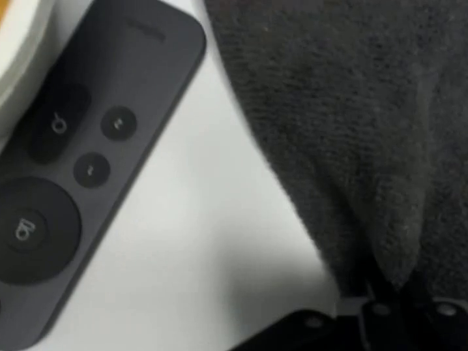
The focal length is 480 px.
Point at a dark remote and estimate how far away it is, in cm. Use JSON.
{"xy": [65, 170], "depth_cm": 17.3}
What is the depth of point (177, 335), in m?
0.175
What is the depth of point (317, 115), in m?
0.162
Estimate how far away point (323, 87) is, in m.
0.162
